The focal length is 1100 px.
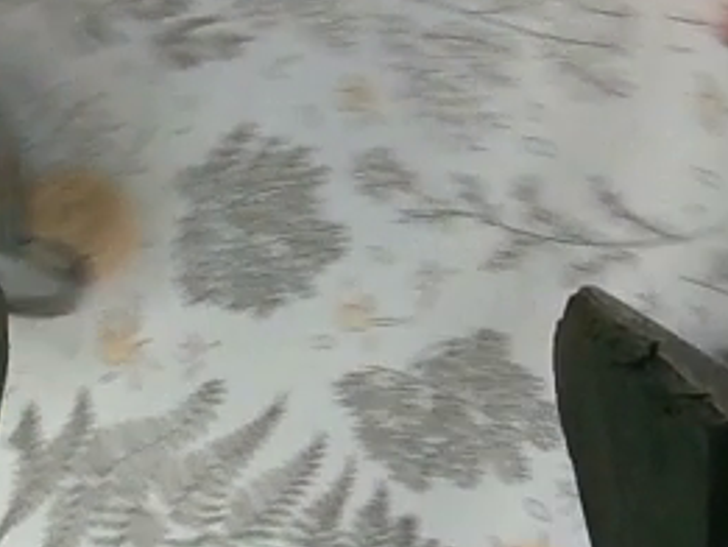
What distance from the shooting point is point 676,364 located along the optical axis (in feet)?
0.38

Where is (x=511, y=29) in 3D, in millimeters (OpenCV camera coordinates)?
(49, -81, 362)

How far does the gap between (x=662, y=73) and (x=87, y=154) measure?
193mm

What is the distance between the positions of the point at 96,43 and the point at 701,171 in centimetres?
20.6

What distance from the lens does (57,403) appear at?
1.200ft

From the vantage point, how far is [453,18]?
0.36 meters

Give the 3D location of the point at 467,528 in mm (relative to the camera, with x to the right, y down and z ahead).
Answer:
(34, 84, 375)

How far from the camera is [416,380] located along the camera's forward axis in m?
0.37

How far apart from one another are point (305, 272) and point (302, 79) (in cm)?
6.4

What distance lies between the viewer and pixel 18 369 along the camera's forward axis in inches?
14.33

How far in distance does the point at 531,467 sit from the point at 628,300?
64 mm

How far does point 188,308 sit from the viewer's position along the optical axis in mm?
365

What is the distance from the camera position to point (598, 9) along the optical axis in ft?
1.19

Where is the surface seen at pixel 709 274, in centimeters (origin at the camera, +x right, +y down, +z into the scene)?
(11.4, 0.0, 37.1)

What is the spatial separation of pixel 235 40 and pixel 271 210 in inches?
2.28

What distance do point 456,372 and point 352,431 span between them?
4.0 cm

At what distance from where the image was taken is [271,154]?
36.2 centimetres

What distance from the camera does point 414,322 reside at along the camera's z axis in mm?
368
